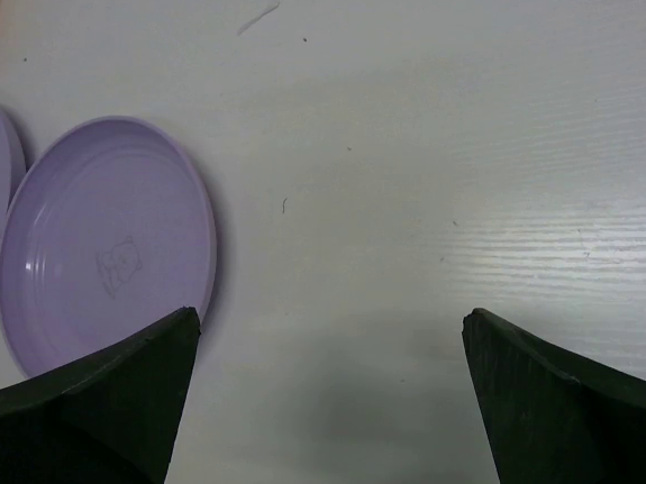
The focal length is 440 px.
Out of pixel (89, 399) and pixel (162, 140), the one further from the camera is pixel (162, 140).
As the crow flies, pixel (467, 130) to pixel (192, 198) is 17.8 cm.
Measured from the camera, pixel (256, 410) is 26.1 cm away.
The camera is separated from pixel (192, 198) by 29.7 cm.
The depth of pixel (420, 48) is 24.7 cm.
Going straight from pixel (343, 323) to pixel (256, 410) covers 7.6 cm.
